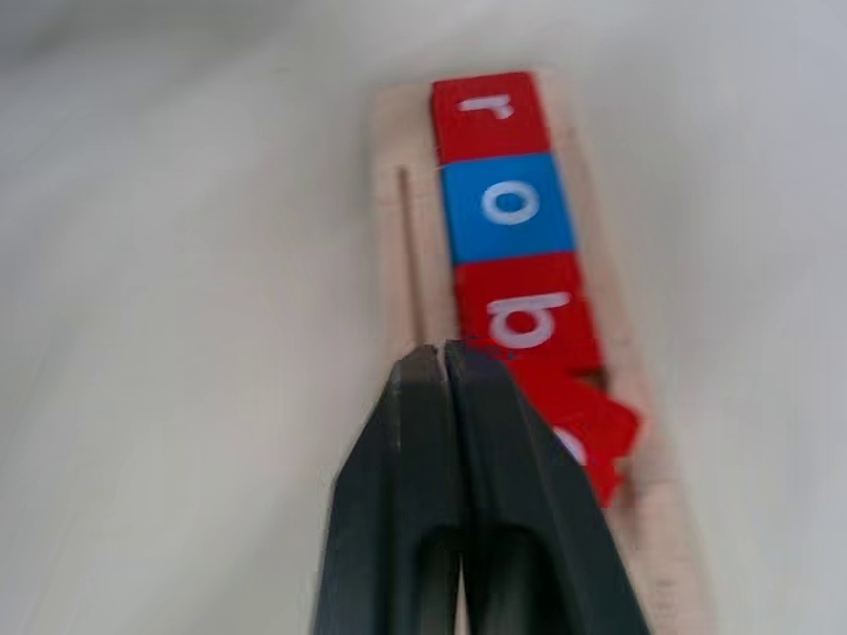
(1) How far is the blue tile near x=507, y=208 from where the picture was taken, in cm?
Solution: Approx. 13.0 cm
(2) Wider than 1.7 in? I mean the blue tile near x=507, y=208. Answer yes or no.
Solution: No
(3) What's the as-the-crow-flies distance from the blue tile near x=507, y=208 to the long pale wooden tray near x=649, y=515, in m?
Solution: Approx. 0.076 m
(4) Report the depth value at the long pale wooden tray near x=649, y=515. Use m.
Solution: Approx. 0.107 m
